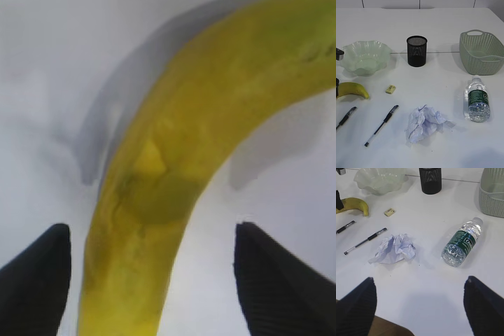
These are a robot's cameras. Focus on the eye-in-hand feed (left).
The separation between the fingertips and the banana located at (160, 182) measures 2.7 cm.
